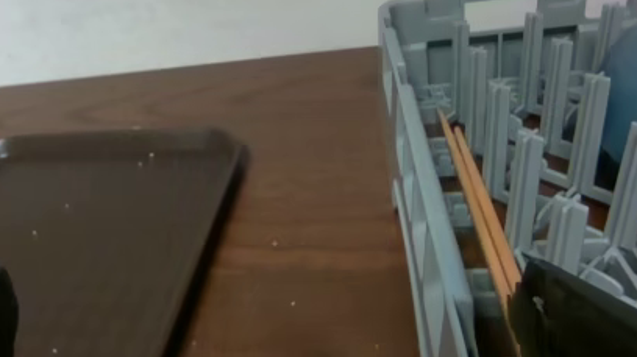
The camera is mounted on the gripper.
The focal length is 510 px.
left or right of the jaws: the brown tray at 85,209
left
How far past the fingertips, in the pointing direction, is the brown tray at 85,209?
27.9 centimeters
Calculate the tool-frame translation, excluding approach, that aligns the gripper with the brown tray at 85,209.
14.4 centimeters left, 16.8 centimeters down
